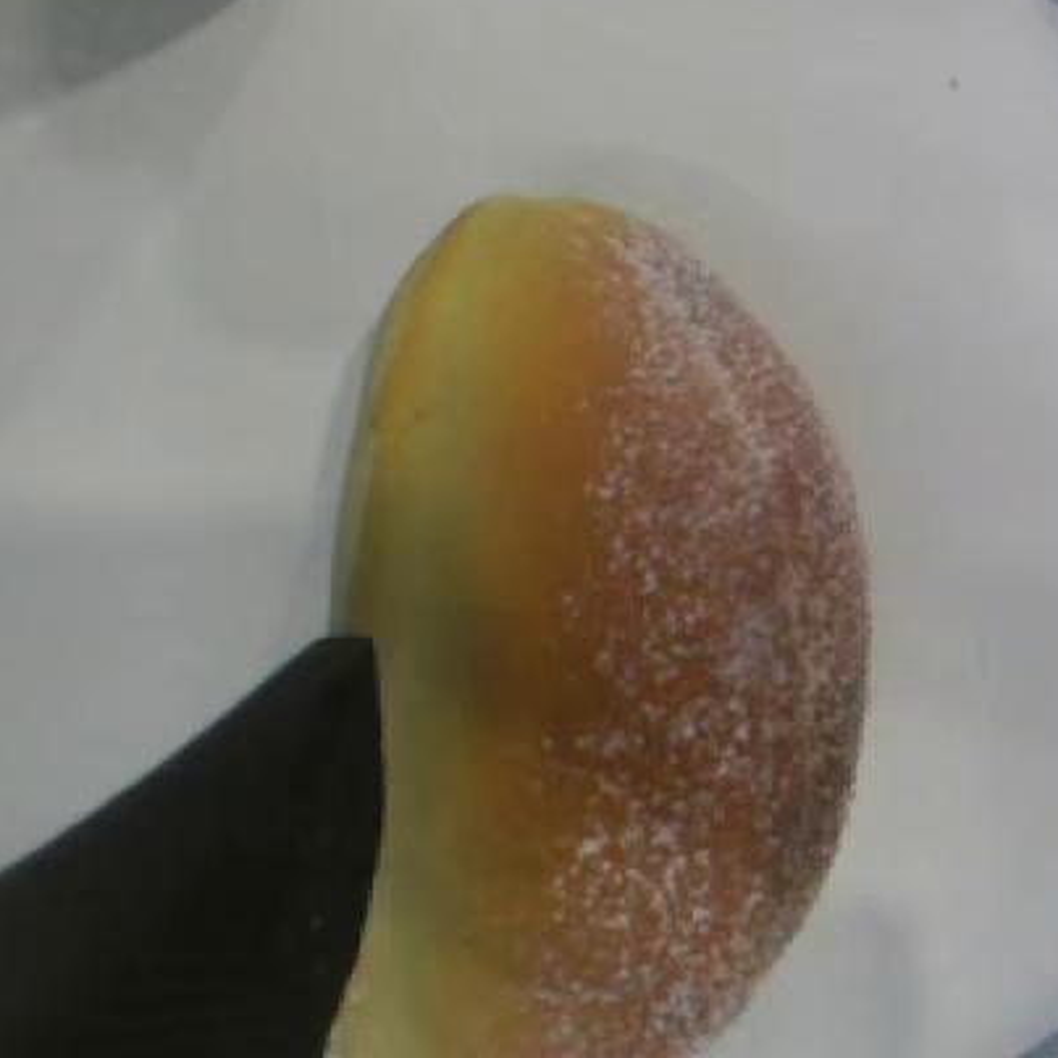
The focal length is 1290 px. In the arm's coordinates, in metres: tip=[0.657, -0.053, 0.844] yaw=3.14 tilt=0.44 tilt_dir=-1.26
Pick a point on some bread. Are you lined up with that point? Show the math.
Bread: pixel (599, 571)
Where the gripper would land: (747, 704)
Error right in the image: about -0.015 m
Error up in the image: about 0.013 m
Image right, in the arm's axes = (cos(yaw), sin(yaw)) = (cos(3.14), sin(3.14)) = (-1.000, 0.002)
Image up, in the arm's axes = (-sin(yaw), cos(yaw)) = (-0.002, -1.000)
Move = error right * image right + error up * image up = -0.015 * (-1.000, 0.002) + 0.013 * (-0.002, -1.000) = (0.015, -0.013) m
Goal = tip + move = (0.657, -0.053) + (0.015, -0.013) = (0.672, -0.066) m
Distance to move = sqrt(0.015^2 + (-0.013)^2) = 0.01985 m
Lined up (within 0.02 m)? 0.01985 < 0.02, so yes
